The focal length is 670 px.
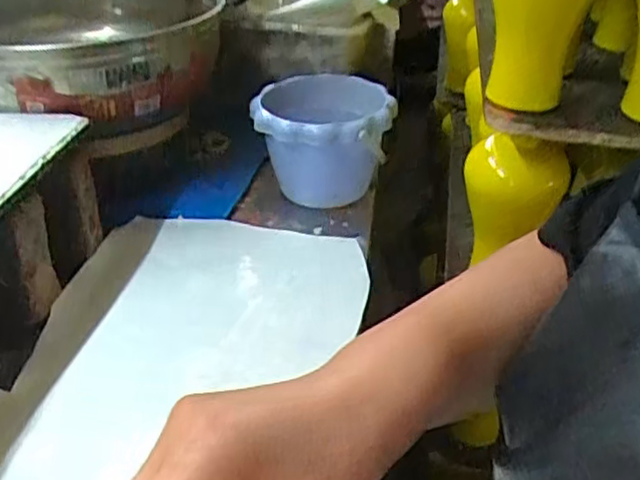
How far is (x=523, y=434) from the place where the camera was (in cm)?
29.3

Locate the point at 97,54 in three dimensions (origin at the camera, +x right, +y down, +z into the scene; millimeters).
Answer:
(-216, -180, 656)

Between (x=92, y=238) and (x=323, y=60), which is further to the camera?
(x=323, y=60)

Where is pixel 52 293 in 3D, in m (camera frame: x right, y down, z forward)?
(-0.233, 0.047, 0.587)

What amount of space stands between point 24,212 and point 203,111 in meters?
0.374

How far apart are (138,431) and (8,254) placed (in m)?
0.182

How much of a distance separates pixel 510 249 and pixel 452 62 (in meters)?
1.163

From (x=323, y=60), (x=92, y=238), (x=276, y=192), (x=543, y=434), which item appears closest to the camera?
(x=543, y=434)

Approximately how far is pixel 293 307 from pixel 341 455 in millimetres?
417

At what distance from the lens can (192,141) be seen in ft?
2.803

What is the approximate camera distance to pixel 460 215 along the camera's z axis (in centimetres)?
95.0

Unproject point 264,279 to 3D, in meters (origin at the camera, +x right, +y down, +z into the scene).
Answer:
(-0.056, 0.040, 0.682)

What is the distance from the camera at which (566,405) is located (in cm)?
26.7

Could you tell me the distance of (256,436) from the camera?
0.240 m

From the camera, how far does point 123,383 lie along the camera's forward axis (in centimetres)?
58.5

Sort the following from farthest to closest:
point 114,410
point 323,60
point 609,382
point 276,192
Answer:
point 323,60 → point 276,192 → point 114,410 → point 609,382

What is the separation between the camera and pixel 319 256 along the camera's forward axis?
728 mm

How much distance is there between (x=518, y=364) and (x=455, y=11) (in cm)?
123.5

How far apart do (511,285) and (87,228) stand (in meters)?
0.424

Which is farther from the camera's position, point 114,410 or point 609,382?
point 114,410

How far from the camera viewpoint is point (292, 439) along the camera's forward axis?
0.245 meters

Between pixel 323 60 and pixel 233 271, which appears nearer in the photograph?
pixel 233 271

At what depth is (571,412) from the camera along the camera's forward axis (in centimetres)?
26.2
